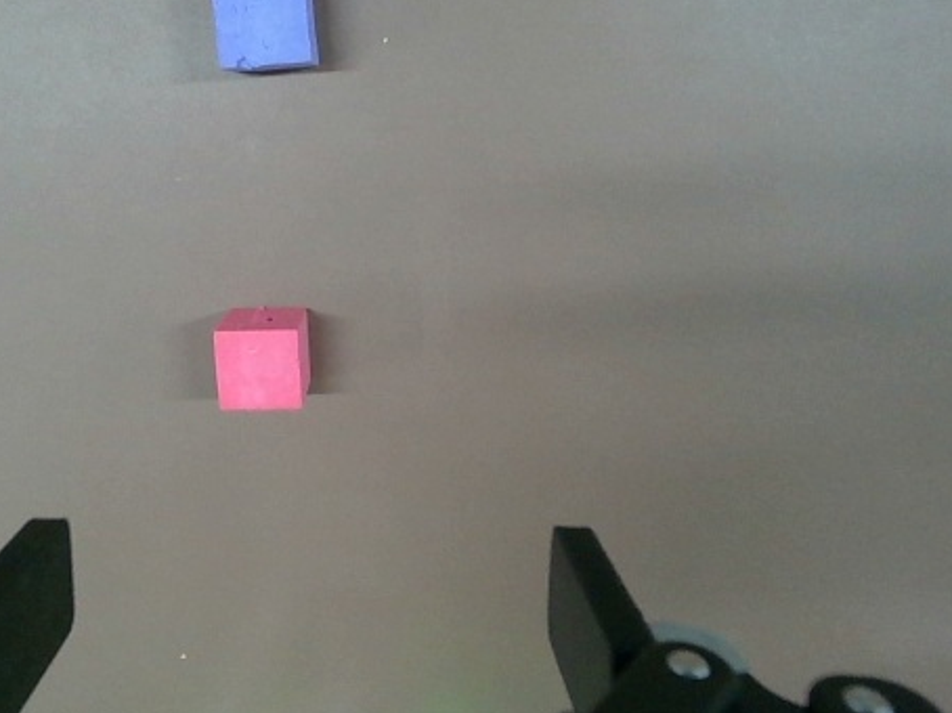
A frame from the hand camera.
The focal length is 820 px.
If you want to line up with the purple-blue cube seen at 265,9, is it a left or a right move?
left
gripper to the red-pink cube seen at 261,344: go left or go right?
left
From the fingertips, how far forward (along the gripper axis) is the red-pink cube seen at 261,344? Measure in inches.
16.1 in
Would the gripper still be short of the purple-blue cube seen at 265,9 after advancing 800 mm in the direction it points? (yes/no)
no
